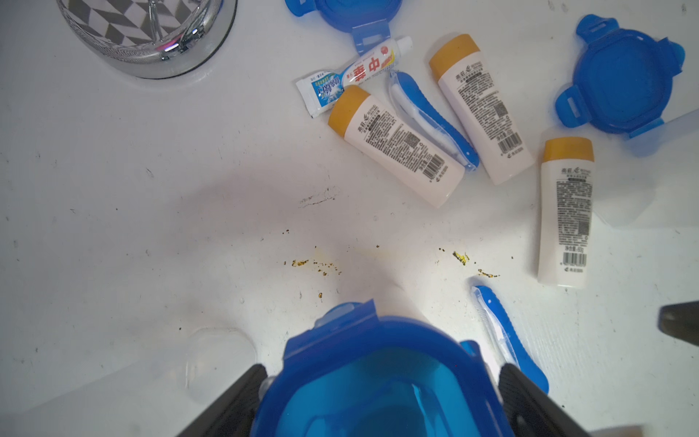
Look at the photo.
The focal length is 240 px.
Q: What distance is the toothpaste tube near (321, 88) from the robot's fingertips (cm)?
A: 21.5 centimetres
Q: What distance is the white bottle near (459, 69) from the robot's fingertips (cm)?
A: 22.6 centimetres
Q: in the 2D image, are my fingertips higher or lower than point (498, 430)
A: higher
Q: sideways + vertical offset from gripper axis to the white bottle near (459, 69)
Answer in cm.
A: right 7.5 centimetres, then up 11.2 centimetres
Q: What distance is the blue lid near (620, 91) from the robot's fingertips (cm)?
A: 30.2 centimetres
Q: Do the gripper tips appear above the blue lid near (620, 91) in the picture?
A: no
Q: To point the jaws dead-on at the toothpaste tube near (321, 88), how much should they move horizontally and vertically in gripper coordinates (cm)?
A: left 4.4 centimetres, then up 9.8 centimetres
